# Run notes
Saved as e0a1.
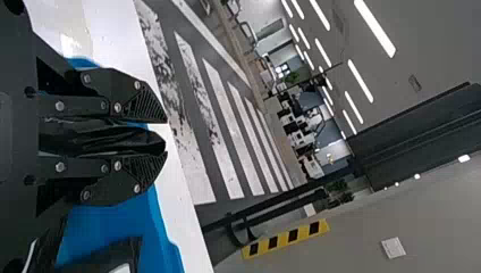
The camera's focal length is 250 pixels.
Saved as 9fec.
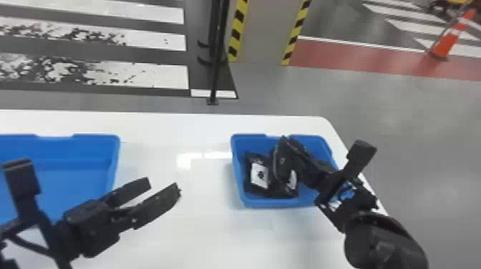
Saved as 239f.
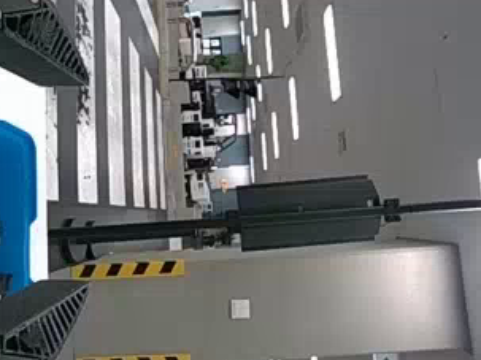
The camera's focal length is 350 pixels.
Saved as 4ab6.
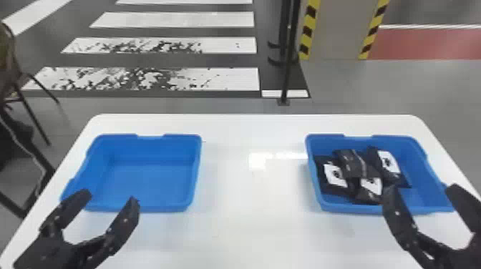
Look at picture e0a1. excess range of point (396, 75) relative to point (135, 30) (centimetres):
365
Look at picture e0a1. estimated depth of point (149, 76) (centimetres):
52
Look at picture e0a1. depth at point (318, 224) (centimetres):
205
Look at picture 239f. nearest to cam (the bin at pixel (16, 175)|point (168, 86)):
bin at pixel (16, 175)
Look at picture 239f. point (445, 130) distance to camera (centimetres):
259
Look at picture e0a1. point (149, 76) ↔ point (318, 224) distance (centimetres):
194
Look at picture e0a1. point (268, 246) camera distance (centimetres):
216
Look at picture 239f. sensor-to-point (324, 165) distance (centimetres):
539
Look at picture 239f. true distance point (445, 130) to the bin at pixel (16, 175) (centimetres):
281
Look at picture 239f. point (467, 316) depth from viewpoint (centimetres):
241
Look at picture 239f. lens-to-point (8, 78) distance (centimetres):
53
